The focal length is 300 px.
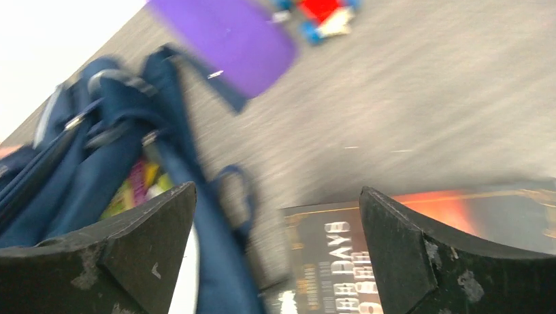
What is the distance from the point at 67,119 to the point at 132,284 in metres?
0.37

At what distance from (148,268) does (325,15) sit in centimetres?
27.6

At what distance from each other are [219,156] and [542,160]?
1.033 ft

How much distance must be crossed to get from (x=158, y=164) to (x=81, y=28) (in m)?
0.35

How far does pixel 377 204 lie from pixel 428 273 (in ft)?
0.15

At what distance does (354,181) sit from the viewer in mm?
290

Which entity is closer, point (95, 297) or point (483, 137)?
point (95, 297)

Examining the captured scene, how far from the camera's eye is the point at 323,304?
25.3 centimetres

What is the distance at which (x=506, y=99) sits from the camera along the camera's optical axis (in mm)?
244

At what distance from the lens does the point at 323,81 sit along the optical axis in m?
0.32

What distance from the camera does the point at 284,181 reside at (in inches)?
12.73

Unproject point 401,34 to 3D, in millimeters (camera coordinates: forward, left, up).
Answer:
(291, -124, 123)

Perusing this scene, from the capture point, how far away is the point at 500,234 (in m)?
0.20

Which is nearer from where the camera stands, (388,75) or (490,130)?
(490,130)

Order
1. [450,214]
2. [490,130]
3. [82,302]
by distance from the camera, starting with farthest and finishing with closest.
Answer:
1. [490,130]
2. [450,214]
3. [82,302]

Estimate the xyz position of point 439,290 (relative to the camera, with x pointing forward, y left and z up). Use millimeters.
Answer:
(75, -42, -35)

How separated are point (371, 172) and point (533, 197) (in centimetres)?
12.1

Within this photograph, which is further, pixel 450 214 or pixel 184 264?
pixel 184 264

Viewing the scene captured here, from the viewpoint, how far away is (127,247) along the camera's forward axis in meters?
0.09

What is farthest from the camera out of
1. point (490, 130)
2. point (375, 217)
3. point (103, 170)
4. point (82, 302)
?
point (103, 170)

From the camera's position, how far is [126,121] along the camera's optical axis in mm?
336

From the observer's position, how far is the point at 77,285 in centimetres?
6.6

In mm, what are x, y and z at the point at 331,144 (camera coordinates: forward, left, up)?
(307, -55, 13)
